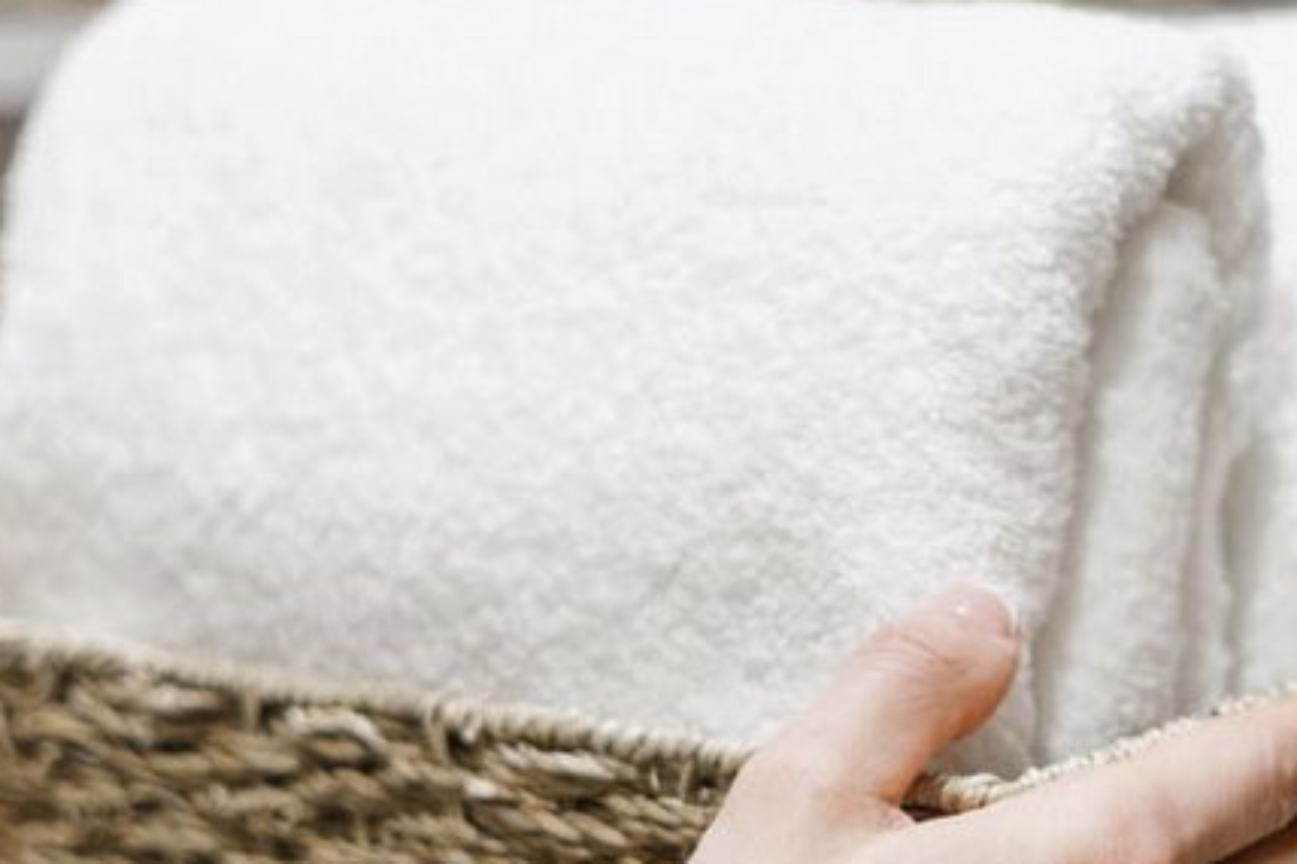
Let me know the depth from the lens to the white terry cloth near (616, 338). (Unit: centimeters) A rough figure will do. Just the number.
109

